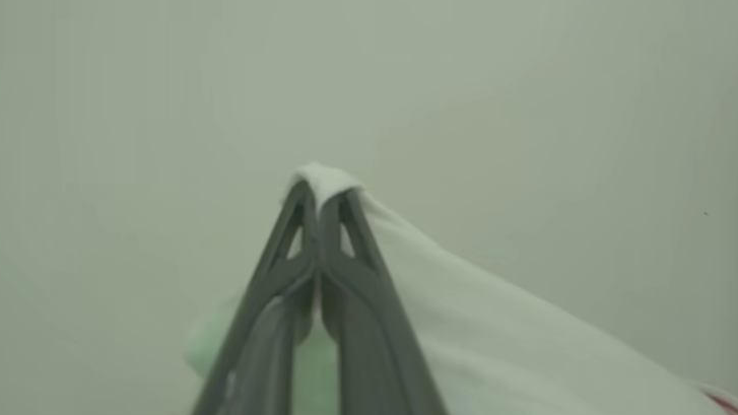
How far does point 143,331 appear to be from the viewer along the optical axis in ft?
1.004

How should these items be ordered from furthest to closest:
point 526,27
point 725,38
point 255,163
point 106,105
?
point 725,38 → point 526,27 → point 255,163 → point 106,105

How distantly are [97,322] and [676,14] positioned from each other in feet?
2.276

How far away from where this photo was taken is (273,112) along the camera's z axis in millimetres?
408

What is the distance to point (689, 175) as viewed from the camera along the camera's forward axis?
0.636 m

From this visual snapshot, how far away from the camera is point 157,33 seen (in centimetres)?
35.8

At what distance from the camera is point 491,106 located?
51.6 centimetres

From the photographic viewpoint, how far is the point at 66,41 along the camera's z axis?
1.043ft

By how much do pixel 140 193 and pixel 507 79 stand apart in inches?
14.99

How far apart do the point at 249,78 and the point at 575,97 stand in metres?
0.364

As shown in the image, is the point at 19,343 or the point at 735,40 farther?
the point at 735,40

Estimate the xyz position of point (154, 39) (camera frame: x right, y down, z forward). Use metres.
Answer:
(-0.163, -0.129, 0.356)

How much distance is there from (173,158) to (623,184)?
19.58 inches

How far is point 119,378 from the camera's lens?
0.294 meters

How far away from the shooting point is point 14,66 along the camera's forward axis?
29.6cm

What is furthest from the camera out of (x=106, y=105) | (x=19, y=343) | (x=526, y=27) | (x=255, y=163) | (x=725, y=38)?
(x=725, y=38)

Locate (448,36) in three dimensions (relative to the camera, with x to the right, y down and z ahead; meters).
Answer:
(0.079, -0.171, 0.494)

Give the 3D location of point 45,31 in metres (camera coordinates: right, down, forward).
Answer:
(-0.225, -0.122, 0.311)

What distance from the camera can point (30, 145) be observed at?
11.47 inches

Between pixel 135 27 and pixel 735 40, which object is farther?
pixel 735 40

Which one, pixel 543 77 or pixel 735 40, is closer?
pixel 543 77

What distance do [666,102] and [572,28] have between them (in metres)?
0.160

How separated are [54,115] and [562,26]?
19.96 inches
